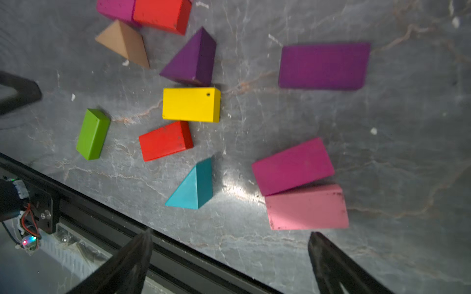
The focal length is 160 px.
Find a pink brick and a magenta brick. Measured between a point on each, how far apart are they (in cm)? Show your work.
Pink brick: at (300, 165), depth ~ 13.4 cm
Magenta brick: at (116, 9), depth ~ 18.7 cm
Difference in the image plane ~ 24.5 cm
Depth difference = 18.7 - 13.4 = 5.3 cm
Total distance = sqrt(difference in the image plane**2 + depth difference**2) = sqrt(24.5**2 + 5.3**2) = 25.1 cm
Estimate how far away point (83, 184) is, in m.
0.26
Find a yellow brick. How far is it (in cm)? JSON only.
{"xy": [190, 104], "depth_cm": 16.3}
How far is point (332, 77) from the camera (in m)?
0.12
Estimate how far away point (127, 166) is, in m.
0.22
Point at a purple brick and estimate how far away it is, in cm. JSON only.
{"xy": [329, 66], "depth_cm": 12.1}
